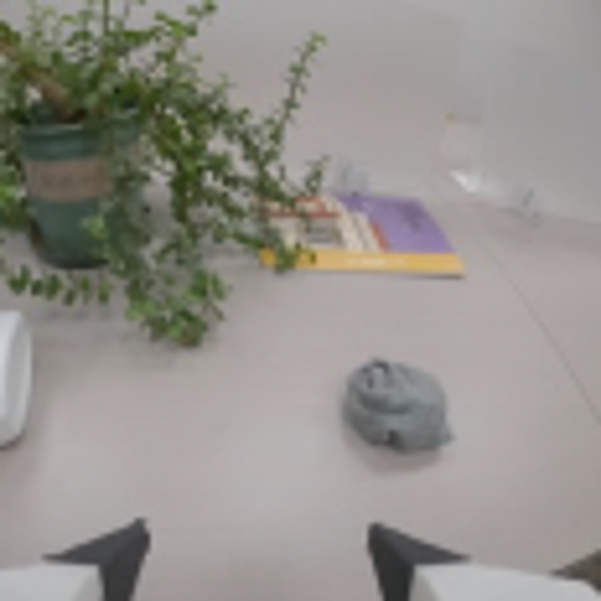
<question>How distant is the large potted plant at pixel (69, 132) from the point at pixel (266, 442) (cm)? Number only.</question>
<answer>32.3</answer>
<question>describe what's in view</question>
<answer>A gripper's two dark fingertips point toward a pale surface holding a crumpled grey bundle, a trailing plant in a green pot, a flat purple and yellow printed item, and part of a white object at the left edge.</answer>
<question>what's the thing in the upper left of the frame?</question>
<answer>a leafy green potted plant</answer>
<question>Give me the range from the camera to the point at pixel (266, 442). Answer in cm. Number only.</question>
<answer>33.1</answer>
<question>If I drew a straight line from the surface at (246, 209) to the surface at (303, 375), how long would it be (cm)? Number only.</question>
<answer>22.1</answer>
